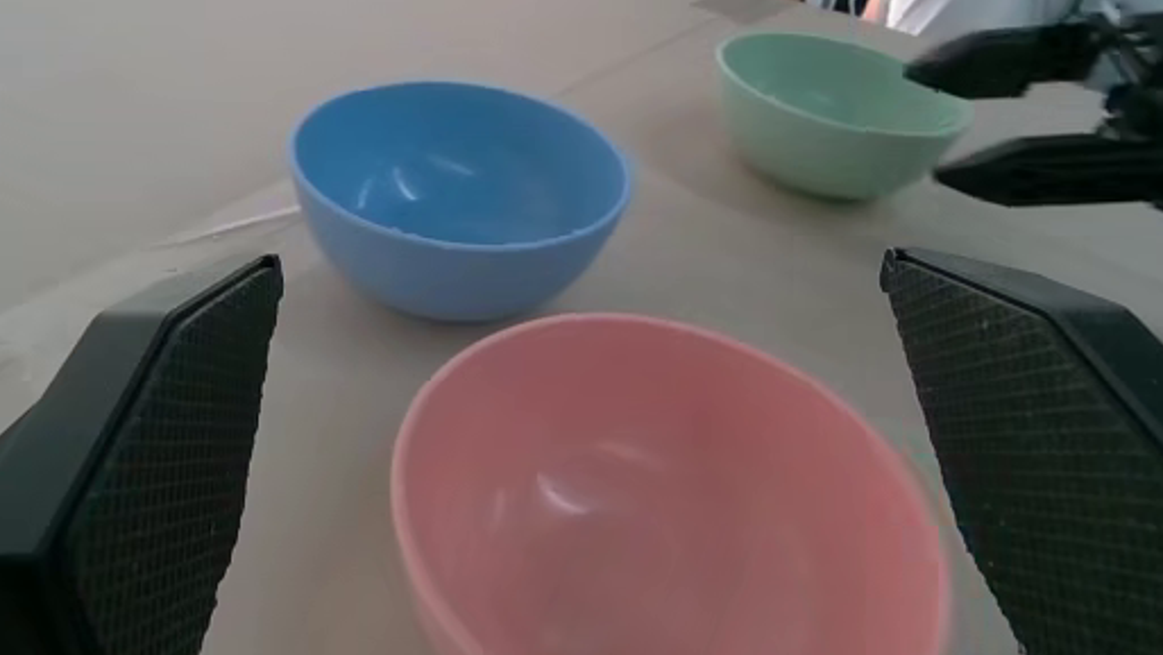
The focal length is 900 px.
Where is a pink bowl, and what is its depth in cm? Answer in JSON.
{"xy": [663, 540], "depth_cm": 26.2}
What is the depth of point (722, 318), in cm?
36.4
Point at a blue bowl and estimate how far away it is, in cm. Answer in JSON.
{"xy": [461, 200], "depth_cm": 40.3}
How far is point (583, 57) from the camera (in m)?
0.60
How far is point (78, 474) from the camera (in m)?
0.06
